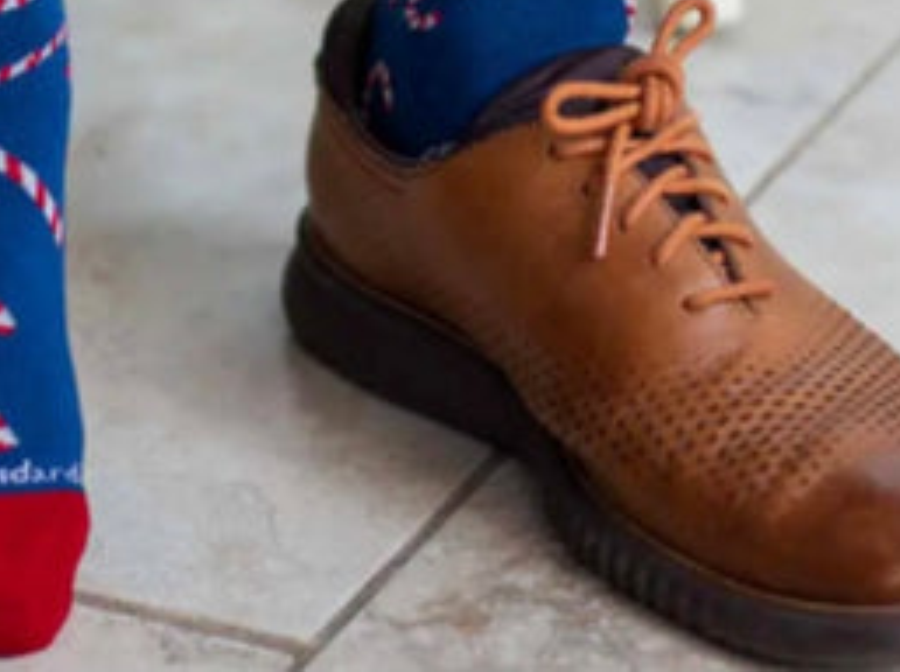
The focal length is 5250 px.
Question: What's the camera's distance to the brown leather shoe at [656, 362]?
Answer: around 176 cm

